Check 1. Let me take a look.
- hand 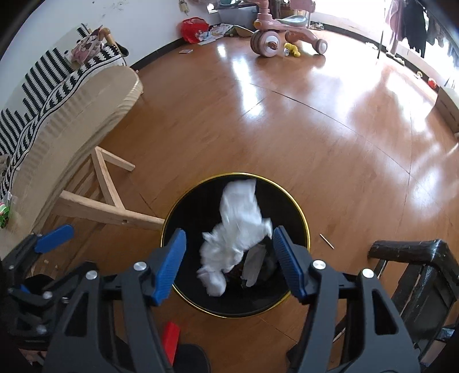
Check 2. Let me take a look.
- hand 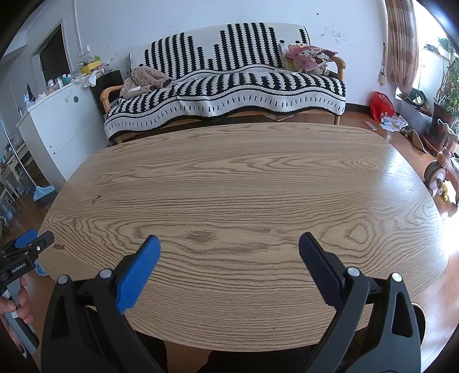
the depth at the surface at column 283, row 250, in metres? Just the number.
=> 0.229
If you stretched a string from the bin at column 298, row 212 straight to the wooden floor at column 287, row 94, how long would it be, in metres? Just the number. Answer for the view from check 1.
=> 0.736
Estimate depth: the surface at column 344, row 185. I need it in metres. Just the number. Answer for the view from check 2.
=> 0.295
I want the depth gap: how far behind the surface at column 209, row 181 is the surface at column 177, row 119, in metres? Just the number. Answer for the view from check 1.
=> 0.497
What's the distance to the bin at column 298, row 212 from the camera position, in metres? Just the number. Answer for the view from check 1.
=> 0.259
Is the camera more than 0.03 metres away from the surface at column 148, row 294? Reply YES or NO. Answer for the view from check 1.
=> YES
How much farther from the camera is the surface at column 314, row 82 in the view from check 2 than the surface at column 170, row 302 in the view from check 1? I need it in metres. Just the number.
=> 0.360
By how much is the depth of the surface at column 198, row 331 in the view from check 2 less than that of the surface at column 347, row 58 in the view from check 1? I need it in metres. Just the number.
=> 0.784
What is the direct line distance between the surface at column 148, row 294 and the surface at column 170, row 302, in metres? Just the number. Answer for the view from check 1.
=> 0.524
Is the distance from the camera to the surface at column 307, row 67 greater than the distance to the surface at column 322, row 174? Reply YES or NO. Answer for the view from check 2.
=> YES
